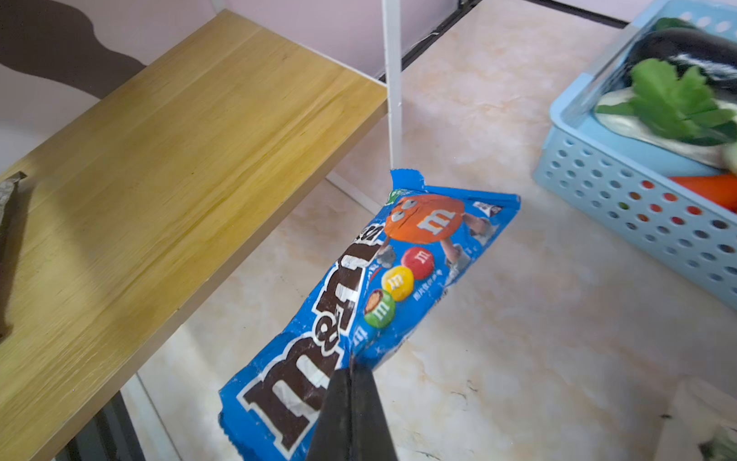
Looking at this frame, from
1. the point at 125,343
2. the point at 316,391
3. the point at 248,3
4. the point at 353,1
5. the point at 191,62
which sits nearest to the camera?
the point at 316,391

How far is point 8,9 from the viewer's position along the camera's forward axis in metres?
0.19

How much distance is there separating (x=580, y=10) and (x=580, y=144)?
0.35 m

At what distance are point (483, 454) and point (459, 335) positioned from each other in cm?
7.9

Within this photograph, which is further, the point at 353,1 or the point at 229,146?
the point at 353,1

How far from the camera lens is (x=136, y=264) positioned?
156 millimetres

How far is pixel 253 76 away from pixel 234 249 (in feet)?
0.42

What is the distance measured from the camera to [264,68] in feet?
0.70

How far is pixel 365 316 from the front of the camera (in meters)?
0.10

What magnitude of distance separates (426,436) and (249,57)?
1.007 feet

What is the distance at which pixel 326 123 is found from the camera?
0.18 m

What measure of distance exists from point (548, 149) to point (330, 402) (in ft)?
0.96

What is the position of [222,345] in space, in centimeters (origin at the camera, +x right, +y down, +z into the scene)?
(-14.4, 10.5, 29.6)

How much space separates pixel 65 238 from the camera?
169 millimetres

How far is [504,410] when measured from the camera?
0.25 metres

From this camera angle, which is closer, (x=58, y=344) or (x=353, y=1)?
(x=58, y=344)

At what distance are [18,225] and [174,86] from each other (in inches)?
5.16

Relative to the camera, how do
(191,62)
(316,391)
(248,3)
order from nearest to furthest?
1. (316,391)
2. (191,62)
3. (248,3)

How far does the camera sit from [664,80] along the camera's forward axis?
0.829ft

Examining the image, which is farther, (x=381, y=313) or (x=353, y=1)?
(x=353, y=1)

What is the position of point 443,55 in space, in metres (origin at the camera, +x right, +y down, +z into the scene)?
(0.106, -0.236, 0.434)

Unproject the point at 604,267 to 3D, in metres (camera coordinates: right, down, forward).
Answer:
(0.209, 0.030, 0.290)

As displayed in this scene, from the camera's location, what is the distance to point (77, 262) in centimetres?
16.0
